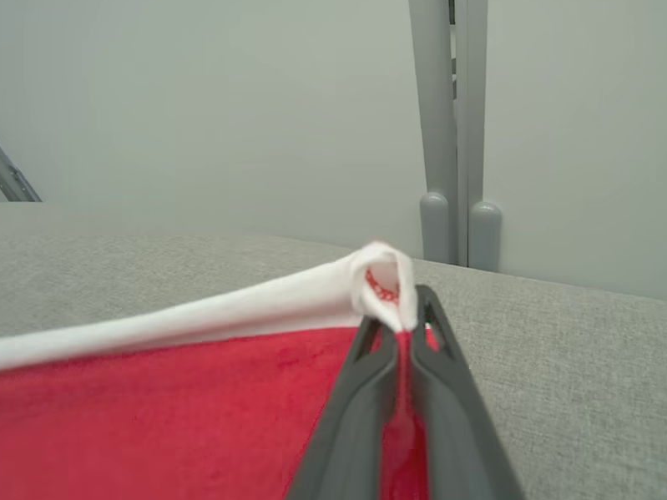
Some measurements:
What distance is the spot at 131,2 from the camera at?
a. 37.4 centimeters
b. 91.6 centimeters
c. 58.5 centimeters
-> c
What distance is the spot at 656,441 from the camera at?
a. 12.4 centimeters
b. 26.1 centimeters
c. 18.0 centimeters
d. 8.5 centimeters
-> a
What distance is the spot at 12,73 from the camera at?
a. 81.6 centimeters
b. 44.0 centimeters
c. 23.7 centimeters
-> a
